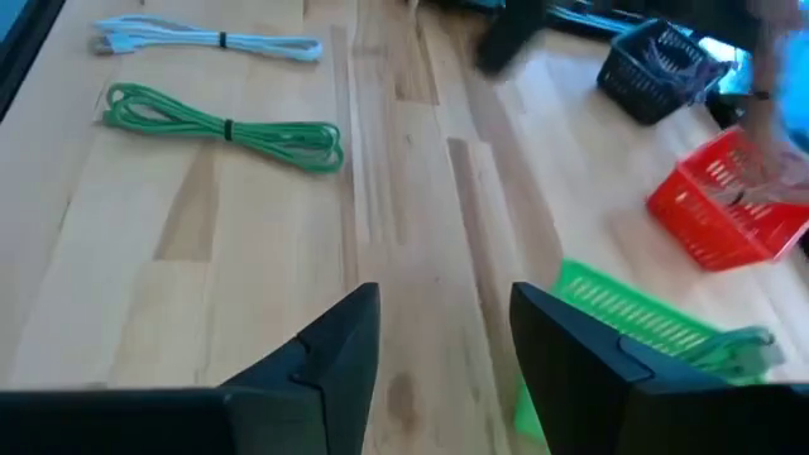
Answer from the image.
Which way is the green basket at (622, 307) from the hand, and how far along each of the hand's axes? Answer: Go 13.3 cm right, 9.3 cm down and 14.6 cm forward.
How far to the left or right of where the gripper is pointing is the red basket at (735, 235)? Answer: 26.7 cm right to line up with the red basket at (735, 235).
remaining TCP advance to the red basket at (735, 235)? Answer: About 22.9 cm, forward only.
